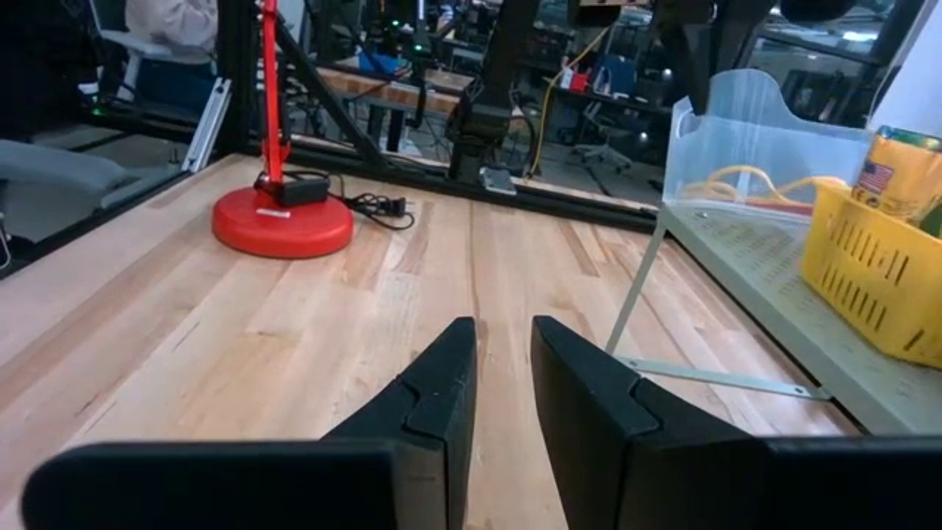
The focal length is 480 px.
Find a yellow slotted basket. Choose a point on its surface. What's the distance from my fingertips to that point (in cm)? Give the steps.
Where the fingertips would meet: pixel (516, 343), depth ≈ 10.9 cm
Yellow slotted basket: pixel (872, 264), depth ≈ 23.8 cm
Ahead = object depth − fingertip depth = 23.8 − 10.9 = 12.9 cm
Right of the fingertips ≈ 19.1 cm
Down from the fingertips ≈ -1.7 cm
Straight-line distance = √(ahead² + right² + down²) = √(12.9² + 19.1² + (-1.7)²) = 23.1 cm
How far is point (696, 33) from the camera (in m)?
0.311
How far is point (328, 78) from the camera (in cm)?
169.0
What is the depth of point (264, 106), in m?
0.516
